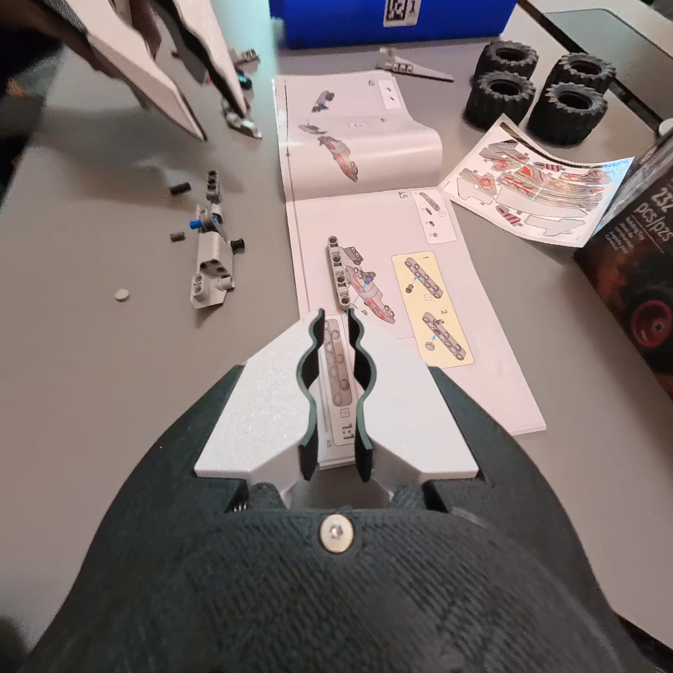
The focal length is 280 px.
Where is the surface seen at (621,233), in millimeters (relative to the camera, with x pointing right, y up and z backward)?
(176, 63, -174)

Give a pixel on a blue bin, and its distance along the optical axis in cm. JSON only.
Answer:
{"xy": [393, 25], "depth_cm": 32.7}

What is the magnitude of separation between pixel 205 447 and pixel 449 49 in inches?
19.14

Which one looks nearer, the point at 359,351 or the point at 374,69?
the point at 359,351

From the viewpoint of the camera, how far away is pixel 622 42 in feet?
1.140

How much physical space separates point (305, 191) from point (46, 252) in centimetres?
19.3

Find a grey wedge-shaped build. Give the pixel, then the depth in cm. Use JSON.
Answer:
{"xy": [411, 67], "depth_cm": 30.7}

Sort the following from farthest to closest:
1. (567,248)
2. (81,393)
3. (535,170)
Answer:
1. (535,170)
2. (567,248)
3. (81,393)

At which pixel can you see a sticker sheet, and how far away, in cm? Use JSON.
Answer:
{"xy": [539, 189], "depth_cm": 23.7}

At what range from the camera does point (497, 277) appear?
0.199 meters

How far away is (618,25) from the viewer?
1.202 feet

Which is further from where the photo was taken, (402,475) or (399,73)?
(399,73)

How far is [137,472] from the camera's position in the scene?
6.3 centimetres

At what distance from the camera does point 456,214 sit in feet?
0.739

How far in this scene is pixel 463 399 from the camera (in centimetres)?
8.2

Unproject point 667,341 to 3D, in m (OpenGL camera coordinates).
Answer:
(0.188, -0.003, -0.161)

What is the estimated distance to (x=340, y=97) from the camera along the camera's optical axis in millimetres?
290

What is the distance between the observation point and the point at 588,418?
0.523 feet

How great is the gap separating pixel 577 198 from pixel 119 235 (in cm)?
35.4

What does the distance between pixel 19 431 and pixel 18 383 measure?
0.030 metres
